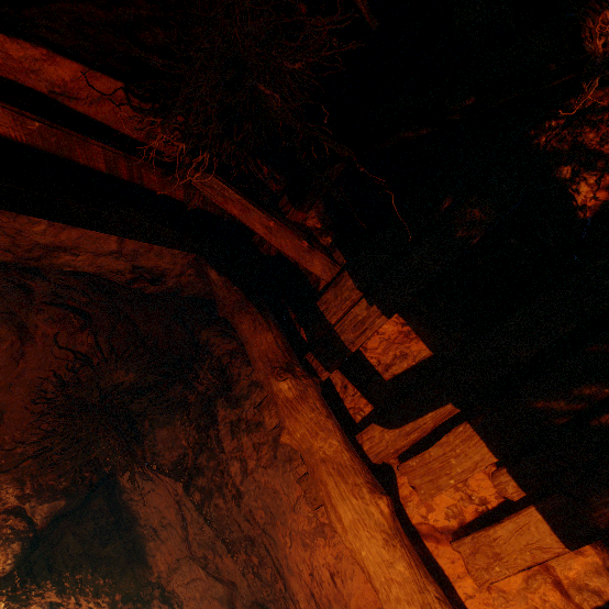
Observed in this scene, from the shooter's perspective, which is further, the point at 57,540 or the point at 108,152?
the point at 57,540

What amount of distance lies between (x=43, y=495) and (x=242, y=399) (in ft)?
8.13

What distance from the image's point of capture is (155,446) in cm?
390

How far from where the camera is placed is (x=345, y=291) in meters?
2.63

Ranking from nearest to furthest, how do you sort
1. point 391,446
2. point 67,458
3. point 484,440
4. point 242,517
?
1. point 484,440
2. point 391,446
3. point 242,517
4. point 67,458

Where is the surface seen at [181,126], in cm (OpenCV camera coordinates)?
(-85, -122, 244)

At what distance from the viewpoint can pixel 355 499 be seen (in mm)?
2118

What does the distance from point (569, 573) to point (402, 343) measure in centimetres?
150

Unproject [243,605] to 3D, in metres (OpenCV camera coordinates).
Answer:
(-0.64, 3.13, 3.51)

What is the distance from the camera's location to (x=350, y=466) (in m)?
2.23

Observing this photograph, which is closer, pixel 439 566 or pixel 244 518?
pixel 439 566

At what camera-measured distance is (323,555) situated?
2.78 metres

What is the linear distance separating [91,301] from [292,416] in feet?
7.78

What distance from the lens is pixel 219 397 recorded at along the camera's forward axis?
3956 mm

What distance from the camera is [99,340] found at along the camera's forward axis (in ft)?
11.1

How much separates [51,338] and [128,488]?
2.44 meters

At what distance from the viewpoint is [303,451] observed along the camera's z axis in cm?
233

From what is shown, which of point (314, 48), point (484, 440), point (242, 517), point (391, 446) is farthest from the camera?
point (242, 517)

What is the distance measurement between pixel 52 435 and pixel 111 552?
200 centimetres

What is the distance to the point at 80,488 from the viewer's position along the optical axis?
4045 mm

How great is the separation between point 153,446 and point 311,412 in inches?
98.2

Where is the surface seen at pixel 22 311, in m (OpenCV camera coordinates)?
(-2.44, 0.07, 2.92)

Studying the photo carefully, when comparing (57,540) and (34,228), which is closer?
(34,228)
